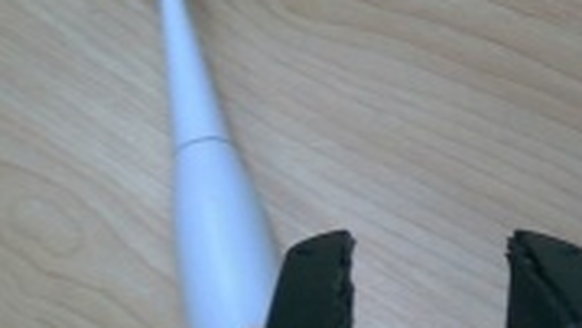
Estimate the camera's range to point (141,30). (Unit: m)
0.228 m.
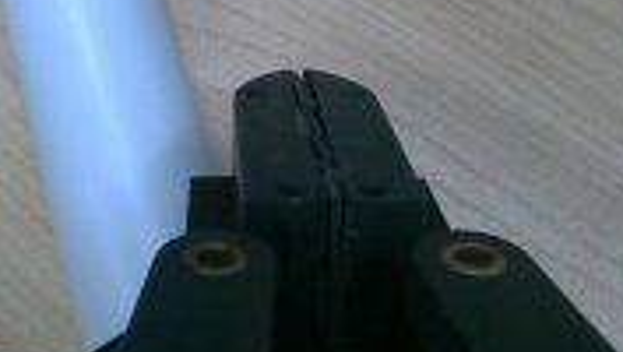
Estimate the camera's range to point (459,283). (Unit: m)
0.070 m.
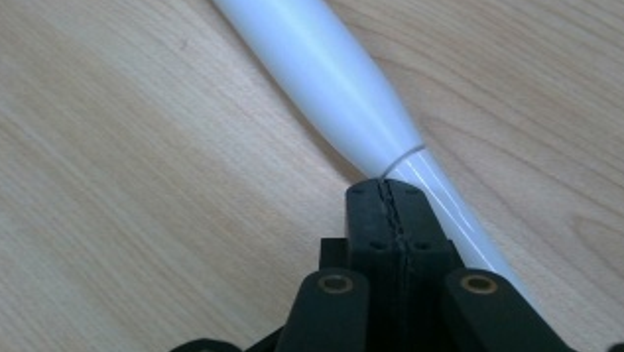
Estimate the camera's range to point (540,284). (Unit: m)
0.108 m.
